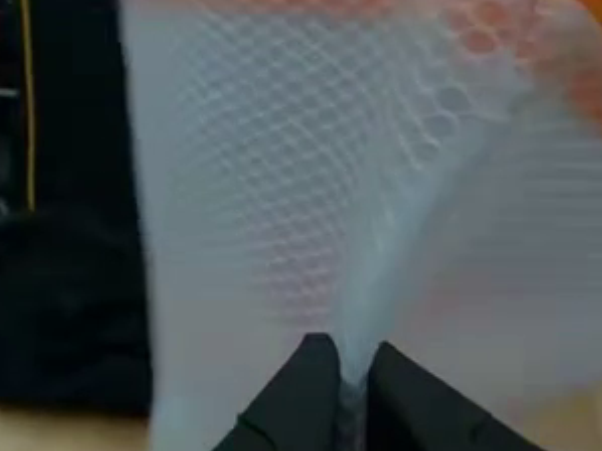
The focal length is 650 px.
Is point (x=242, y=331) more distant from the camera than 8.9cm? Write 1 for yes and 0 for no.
1
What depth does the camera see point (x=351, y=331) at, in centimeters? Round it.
Its depth is about 10cm.
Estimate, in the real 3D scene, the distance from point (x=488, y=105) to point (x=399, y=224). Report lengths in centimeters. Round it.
My estimate is 2cm.
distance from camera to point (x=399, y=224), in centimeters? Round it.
Its depth is about 11cm.
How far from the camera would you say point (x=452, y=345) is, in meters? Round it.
It's about 0.14m away.
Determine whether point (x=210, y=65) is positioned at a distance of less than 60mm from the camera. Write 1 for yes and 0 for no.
0
